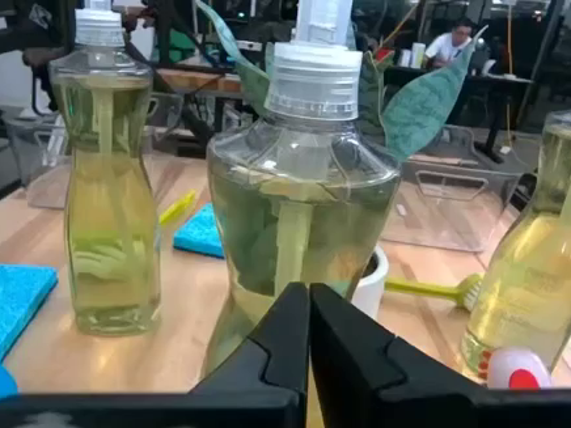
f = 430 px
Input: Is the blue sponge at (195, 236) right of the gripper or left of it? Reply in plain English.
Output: From the hand's current position, the blue sponge at (195, 236) is to the left.
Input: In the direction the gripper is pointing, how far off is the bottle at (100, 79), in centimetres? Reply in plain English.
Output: The bottle at (100, 79) lies ahead of the gripper tips, along the gripper axis, by 18.0 centimetres.
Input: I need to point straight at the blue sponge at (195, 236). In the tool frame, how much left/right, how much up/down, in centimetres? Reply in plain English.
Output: In the end effector's frame, pointing the fingers straight at the blue sponge at (195, 236) calls for a shift of 9.6 centimetres to the left and 10.8 centimetres down.
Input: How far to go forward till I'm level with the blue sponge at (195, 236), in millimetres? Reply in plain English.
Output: The gripper's remaining advance to be level with the blue sponge at (195, 236) is 329 millimetres.
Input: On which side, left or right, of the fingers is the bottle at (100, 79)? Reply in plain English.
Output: For alignment with the bottle at (100, 79), the direction of travel is left.
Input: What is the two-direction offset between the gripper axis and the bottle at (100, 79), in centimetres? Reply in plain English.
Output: The in-plane displacement from the gripper axis to the bottle at (100, 79) amounts to 11.8 centimetres to the left and 5.2 centimetres up.
